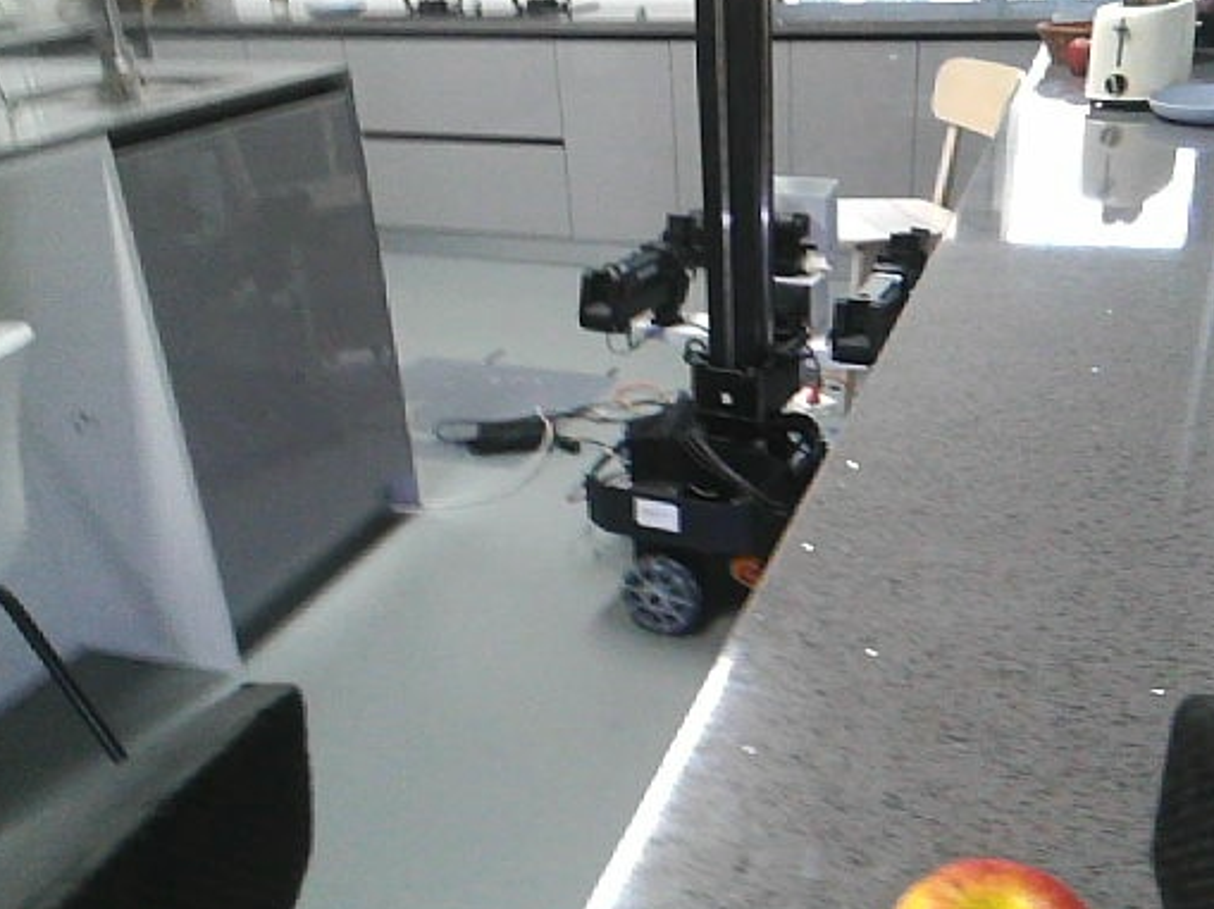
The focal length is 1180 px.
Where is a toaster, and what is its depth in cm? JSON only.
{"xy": [1143, 41], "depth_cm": 201.4}
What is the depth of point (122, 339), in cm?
182.2
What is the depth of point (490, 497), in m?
2.698
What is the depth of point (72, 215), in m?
1.735
